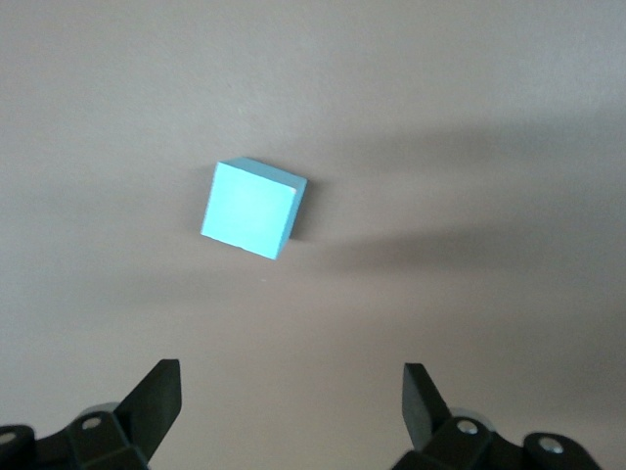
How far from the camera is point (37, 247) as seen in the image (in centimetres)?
38.1

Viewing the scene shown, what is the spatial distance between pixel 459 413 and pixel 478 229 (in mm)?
248

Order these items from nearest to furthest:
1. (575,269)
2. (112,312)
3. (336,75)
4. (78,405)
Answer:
(336,75) < (575,269) < (112,312) < (78,405)

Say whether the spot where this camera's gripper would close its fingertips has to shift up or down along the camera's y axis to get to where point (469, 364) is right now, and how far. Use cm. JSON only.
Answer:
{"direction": "down", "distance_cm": 6.1}

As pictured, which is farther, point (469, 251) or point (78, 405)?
point (78, 405)

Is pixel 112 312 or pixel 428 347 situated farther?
pixel 112 312

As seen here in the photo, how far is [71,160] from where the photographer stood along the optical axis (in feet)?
1.151

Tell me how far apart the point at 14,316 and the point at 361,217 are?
0.389 m

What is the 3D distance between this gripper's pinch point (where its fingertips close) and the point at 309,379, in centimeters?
24.4

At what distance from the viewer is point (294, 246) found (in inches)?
13.94

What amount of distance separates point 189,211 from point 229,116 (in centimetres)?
9.6

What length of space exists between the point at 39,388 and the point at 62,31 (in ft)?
1.248

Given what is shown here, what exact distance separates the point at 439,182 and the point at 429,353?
0.168 metres

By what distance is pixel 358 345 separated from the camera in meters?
0.377

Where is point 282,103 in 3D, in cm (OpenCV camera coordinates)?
(-2.9, -11.4, 31.9)

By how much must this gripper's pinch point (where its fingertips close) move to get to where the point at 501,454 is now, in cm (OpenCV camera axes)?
(6.0, -0.5, -6.4)

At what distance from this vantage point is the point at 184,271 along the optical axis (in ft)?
1.223

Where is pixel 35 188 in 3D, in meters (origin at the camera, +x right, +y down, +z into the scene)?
(-0.271, -0.049, 0.363)

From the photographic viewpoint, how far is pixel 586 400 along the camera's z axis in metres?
0.369

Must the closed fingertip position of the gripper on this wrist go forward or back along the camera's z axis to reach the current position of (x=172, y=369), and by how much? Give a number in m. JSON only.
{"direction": "back", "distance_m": 0.022}

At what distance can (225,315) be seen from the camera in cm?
38.2

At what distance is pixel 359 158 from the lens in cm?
32.5

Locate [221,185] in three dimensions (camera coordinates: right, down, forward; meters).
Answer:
(-0.071, -0.040, 0.285)

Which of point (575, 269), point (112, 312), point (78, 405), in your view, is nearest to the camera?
point (575, 269)

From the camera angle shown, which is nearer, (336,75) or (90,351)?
(336,75)

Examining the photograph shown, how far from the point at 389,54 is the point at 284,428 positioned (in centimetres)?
38.5

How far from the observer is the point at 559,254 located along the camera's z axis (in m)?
0.331
